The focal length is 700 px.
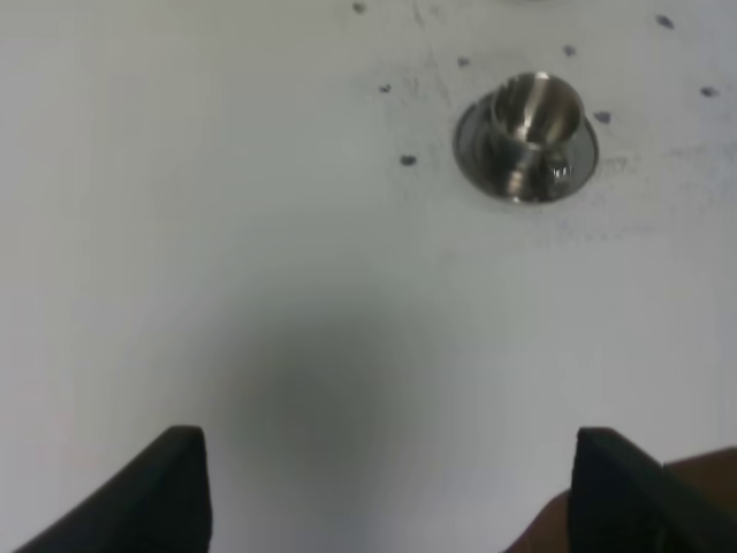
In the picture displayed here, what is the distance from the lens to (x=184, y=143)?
0.456m

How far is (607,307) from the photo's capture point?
0.422m

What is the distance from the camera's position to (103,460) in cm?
37.2

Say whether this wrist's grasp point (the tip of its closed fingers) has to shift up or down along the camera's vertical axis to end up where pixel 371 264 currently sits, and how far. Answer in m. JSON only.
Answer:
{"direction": "up", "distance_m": 0.040}

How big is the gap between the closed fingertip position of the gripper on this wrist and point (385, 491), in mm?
262

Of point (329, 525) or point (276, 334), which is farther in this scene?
point (276, 334)

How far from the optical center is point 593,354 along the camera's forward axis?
0.409 m

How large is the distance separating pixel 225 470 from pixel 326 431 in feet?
0.187

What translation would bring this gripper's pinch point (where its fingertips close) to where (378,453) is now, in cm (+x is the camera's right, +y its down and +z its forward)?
(-0.1, 6.4, 25.7)

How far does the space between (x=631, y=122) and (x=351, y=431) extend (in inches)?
11.13

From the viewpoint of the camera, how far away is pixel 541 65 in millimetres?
496

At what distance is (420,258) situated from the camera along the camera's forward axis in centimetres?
43.1

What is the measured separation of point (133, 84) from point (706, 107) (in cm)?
39.1

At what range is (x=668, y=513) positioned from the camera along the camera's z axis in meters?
0.091

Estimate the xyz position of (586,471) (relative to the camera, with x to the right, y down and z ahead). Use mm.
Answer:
(35, 31, 115)

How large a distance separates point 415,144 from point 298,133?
0.254ft

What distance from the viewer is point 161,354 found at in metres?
0.398

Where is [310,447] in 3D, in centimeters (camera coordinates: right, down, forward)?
(-3.5, 9.0, 38.0)

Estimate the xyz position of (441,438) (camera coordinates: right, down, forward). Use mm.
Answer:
(37, 87, 385)

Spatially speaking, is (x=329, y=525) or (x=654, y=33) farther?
(x=654, y=33)

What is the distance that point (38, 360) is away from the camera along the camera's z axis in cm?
39.3

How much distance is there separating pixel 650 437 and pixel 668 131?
21.1 centimetres

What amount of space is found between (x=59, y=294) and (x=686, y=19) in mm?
472

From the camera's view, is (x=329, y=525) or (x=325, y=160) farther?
(x=325, y=160)

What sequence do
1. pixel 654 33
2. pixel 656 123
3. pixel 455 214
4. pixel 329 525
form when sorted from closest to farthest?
pixel 329 525
pixel 455 214
pixel 656 123
pixel 654 33

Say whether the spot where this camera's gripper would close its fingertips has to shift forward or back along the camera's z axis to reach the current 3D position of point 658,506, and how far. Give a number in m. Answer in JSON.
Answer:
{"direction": "back", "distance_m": 0.031}

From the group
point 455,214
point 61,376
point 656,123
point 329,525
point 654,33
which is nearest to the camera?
point 329,525
